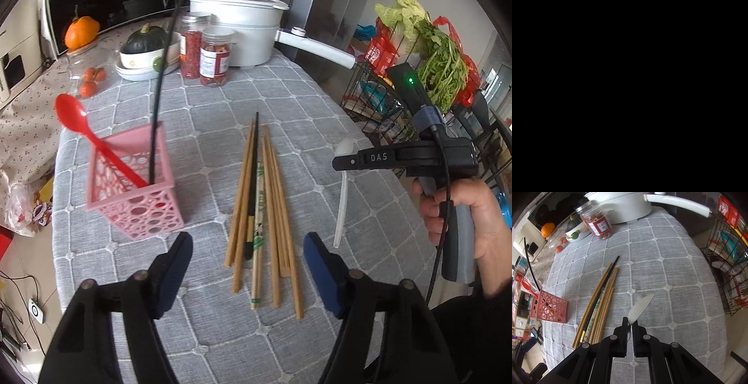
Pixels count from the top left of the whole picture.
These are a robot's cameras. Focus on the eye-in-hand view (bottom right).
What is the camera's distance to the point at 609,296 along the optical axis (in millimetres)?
185

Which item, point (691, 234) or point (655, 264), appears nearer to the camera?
point (655, 264)

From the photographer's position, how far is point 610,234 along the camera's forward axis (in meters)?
0.263

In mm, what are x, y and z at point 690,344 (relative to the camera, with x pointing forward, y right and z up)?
(110, 107, -96)

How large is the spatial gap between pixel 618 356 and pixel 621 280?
155 mm

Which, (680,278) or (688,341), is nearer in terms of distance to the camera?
(688,341)

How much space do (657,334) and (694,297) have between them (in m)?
0.097

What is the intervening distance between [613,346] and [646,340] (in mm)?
29

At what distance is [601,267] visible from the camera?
0.736 feet

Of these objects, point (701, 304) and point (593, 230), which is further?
point (593, 230)

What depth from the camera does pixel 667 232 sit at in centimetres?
21.5

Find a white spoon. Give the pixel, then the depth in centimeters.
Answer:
(641, 306), 11.1 centimeters

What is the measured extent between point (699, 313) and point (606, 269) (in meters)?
0.226

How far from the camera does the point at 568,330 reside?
0.184 metres

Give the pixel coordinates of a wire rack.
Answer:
(726, 275)

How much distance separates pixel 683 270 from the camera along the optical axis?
6.56 inches

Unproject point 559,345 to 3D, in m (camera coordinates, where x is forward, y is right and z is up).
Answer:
(0.174, -0.221, -0.169)

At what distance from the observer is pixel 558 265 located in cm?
31.0

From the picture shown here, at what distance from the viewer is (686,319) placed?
132 mm
